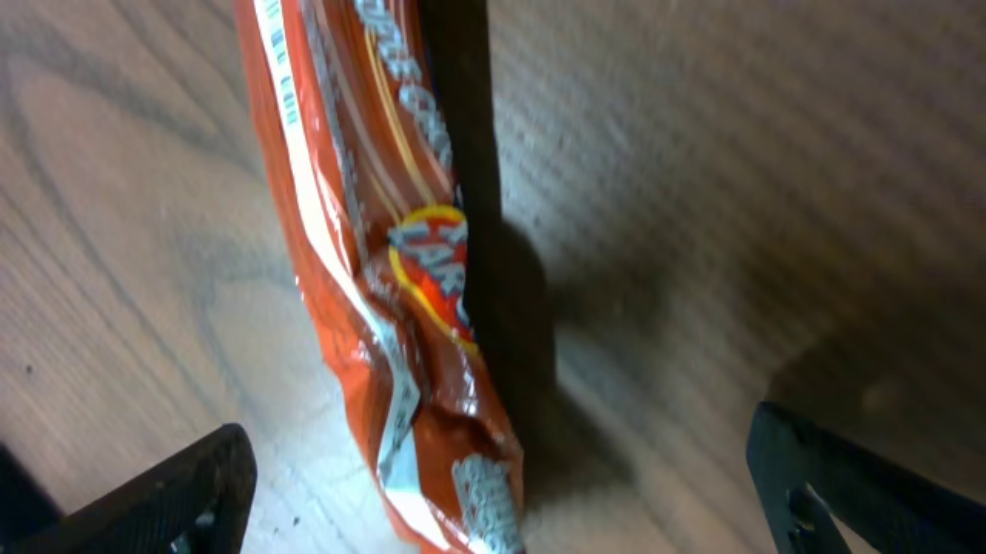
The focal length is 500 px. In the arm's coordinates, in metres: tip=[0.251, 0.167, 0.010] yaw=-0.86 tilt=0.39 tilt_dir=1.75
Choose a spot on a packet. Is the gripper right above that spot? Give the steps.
Packet: pixel (347, 116)
Where the gripper would land: (498, 440)
Offset right in the image ≈ -0.025 m
Offset up in the image ≈ 0.063 m
Image right, in the arm's axes = (cos(yaw), sin(yaw)) = (cos(-0.86), sin(-0.86)) = (0.652, -0.758)
Image up, in the arm's axes = (-sin(yaw), cos(yaw)) = (0.758, 0.652)
Move = offset right * image right + offset up * image up = -0.025 * (0.652, -0.758) + 0.063 * (0.758, 0.652) = (0.031, 0.060) m
Target = tip + move = (0.251, 0.167) + (0.031, 0.060) = (0.282, 0.227) m
Length of the move = sqrt(0.031^2 + 0.060^2) = 0.068 m
Lined up (within 0.02 m)? 0.068 >= 0.02, so no
